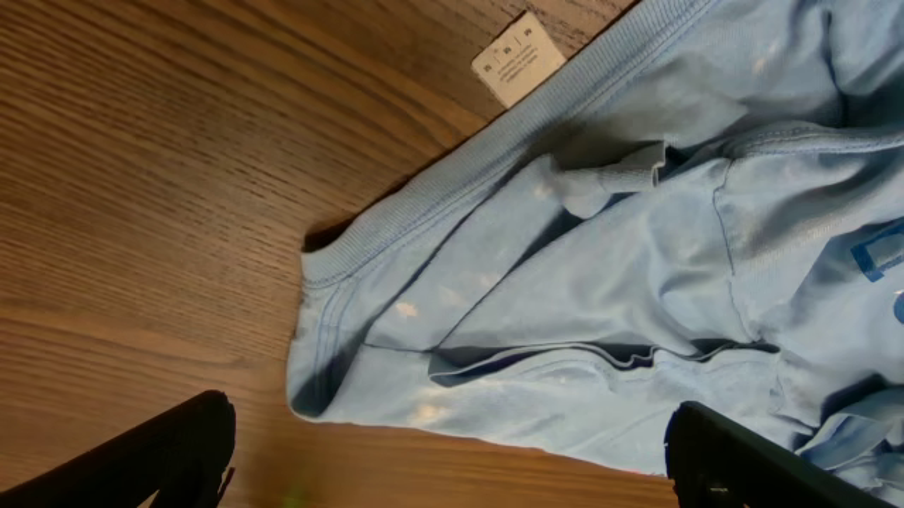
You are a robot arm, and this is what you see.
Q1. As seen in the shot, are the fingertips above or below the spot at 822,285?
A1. below

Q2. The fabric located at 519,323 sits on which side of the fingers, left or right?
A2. right

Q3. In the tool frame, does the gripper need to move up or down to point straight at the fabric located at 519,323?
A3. down

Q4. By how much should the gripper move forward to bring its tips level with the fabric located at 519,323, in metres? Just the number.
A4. 0.118

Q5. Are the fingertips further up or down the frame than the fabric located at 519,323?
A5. down

